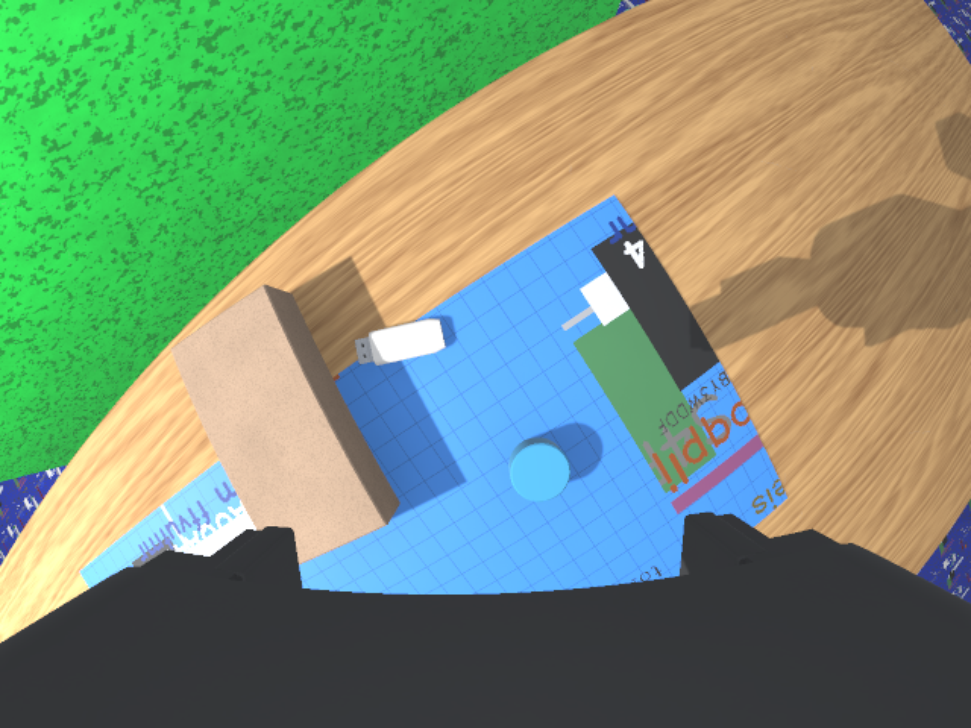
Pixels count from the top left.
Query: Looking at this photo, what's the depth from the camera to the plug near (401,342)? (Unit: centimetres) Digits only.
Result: 26.0
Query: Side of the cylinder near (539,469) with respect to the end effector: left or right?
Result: right
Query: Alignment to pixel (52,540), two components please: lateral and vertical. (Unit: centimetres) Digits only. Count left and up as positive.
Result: (+37.5, -10.4)
